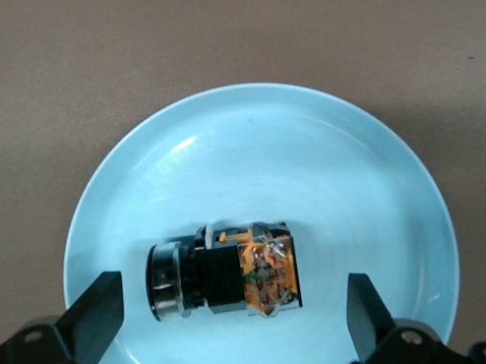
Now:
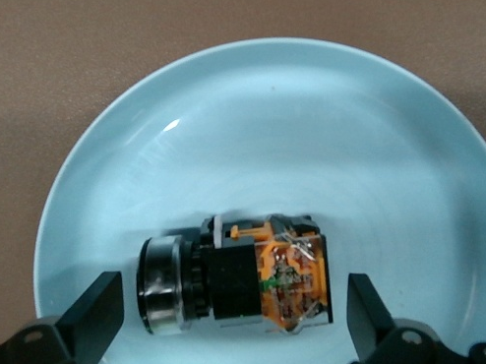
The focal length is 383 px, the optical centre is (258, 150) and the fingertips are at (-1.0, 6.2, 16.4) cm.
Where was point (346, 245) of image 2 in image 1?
[315, 244]
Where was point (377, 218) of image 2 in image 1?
[339, 222]
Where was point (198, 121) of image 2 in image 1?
[191, 149]
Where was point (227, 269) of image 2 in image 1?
[216, 266]
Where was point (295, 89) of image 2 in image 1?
[268, 120]
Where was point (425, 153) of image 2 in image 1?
[375, 169]
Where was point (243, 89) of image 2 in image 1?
[226, 122]
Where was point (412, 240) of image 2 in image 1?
[368, 238]
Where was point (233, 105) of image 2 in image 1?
[219, 135]
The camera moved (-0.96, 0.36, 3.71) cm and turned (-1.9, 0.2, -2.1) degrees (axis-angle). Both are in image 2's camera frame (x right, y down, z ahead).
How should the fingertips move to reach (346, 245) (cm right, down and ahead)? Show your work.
Match in image 1: (315, 244)
Lens distortion: small
Without the rotation = (315, 244) rotated by (1.9, -0.2, 2.1) degrees = (310, 233)
Disparity in x = 310 - 346 = -36 px
Pixels from centre = 310 - 258 = 52 px
Depth = (focal length × move right - pixels from centre × move ahead) / disparity = (383 × (-0.96) - 52 × 3.71) / (-36) = (-367.68 - 192.92) / (-36) = -560.6 / (-36) = 15.6 cm
Right of the camera = (x - centre x) × depth / focal length = (346 - 258) × 15.6 / 383 = 3.6 cm
Down from the camera = (y - centre y) × depth / focal length = (245 - 150) × 15.6 / 383 = 3.9 cm
From the fingertips = (right, down, depth) - fingertips = (3.6, 3.9, 15.6) - (-1.0, 6.2, 16.4) = (4.6, -2.3, -0.8) cm
Between the fingers? no
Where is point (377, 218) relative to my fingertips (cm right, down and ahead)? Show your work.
Match in image 1: (339, 222)
Lens distortion: small
Without the rotation = (339, 222) rotated by (1.9, -0.2, 2.1) degrees = (335, 212)
Disparity in x = 335 - 377 = -42 px
Pixels from centre = 335 - 258 = 77 px
Depth = (focal length × move right - pixels from centre × move ahead) / disparity = (383 × (-0.96) - 77 × 3.71) / (-42) = (-367.68 - 285.67) / (-42) = -653.35 / (-42) = 15.6 cm
Right of the camera = (x - centre x) × depth / focal length = (377 - 258) × 15.6 / 383 = 4.8 cm
Down from the camera = (y - centre y) × depth / focal length = (218 - 150) × 15.6 / 383 = 2.8 cm
From the fingertips = (right, down, depth) - fingertips = (4.8, 2.8, 15.6) - (-1.0, 6.2, 16.4) = (5.8, -3.4, -0.8) cm
Between the fingers? no
